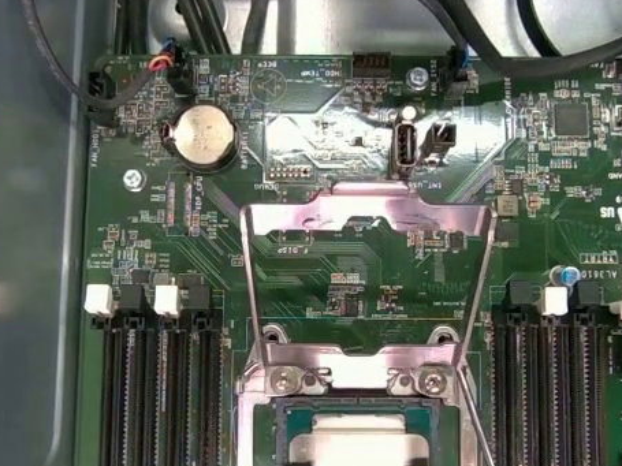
For the cpu located at [358, 455] versus the spot at [157, 89], the deeper object is the spot at [157, 89].
Relative to the spot at [123, 308], the spot at [526, 43] is further back by 39 mm.
From where the picture was taken, the spot at [62, 53] is about 174 mm away.
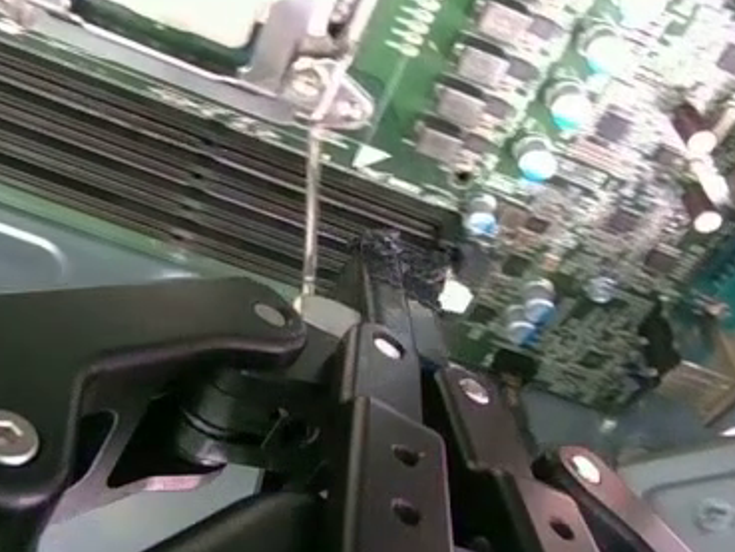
For the thin locking lever located at [313, 192] versus the cpu cover located at [285, 48], the deeper object is the thin locking lever.
Relative to the spot at [230, 361], the spot at [666, 395] is further back by 107 mm.
From where the picture was taken, the spot at [62, 481] is about 69 mm away.
